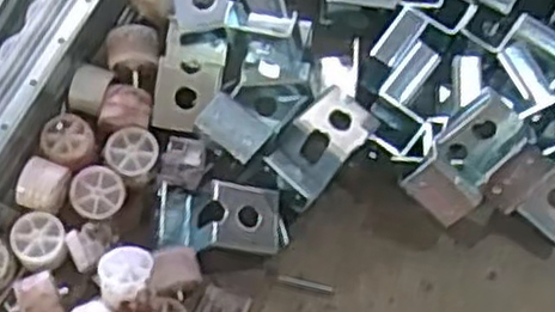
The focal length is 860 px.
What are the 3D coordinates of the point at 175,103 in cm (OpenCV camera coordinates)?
(-7.0, -3.6, 59.1)

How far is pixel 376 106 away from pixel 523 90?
0.330 feet

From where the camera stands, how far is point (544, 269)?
600 mm

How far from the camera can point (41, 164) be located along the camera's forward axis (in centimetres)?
55.5

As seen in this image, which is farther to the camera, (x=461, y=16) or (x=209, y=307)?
(x=461, y=16)

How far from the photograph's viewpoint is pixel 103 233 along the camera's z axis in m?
0.55

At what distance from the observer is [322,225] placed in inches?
23.60

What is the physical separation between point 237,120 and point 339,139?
0.07m

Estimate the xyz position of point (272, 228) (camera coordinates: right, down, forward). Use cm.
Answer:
(-0.4, 4.8, 57.2)

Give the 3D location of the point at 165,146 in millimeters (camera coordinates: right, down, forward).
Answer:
(-77, -7, 590)

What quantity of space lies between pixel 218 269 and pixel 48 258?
112 millimetres

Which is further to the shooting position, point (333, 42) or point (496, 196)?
point (333, 42)

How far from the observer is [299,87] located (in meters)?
0.61

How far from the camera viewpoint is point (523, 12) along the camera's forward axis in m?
0.62

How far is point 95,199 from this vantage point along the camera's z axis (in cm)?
56.5

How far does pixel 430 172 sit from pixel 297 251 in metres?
0.10

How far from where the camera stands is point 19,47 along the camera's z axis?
1.906ft

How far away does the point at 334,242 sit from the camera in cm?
59.7

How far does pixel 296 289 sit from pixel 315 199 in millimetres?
66

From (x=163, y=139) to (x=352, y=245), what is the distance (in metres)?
0.15

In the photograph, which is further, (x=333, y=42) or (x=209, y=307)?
(x=333, y=42)
